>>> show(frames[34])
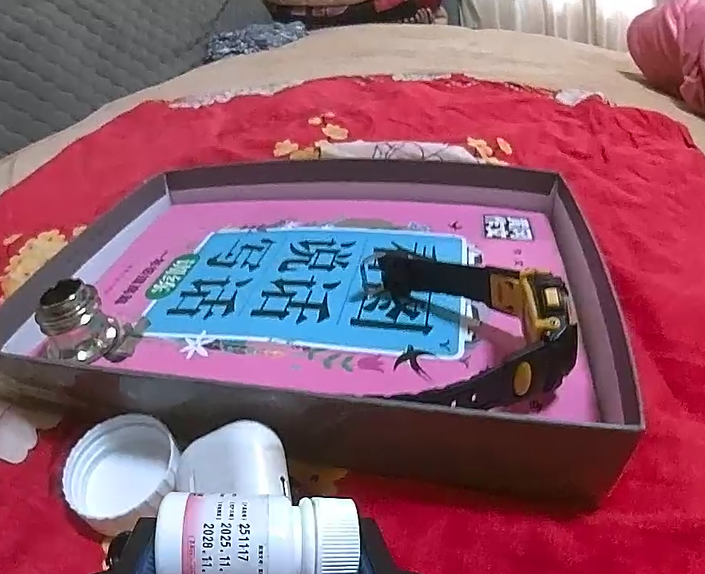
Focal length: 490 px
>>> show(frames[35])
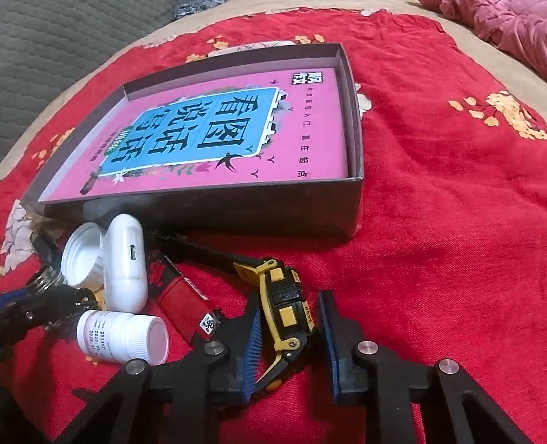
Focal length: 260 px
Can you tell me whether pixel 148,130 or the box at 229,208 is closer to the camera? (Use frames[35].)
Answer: the box at 229,208
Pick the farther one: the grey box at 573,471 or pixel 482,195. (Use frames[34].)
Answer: pixel 482,195
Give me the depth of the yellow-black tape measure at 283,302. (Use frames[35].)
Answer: about 9.9 cm
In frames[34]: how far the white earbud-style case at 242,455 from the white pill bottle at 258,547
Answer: about 5.8 cm
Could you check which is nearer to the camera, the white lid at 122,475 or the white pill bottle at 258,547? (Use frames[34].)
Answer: the white pill bottle
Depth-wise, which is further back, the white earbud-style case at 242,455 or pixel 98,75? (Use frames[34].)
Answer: pixel 98,75
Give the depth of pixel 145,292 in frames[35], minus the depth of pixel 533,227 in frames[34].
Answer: -18.0 cm
